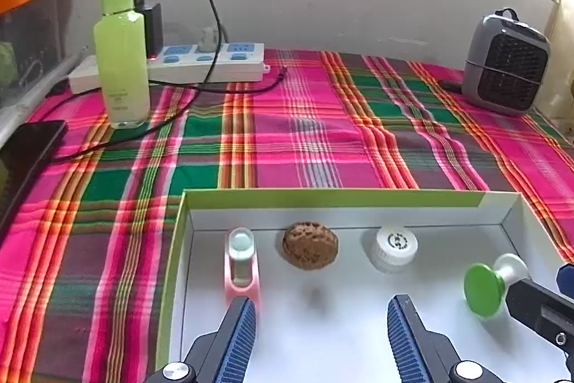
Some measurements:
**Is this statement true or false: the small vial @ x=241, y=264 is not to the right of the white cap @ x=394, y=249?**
True.

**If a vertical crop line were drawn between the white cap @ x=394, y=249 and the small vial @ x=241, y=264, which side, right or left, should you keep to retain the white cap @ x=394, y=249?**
Right.

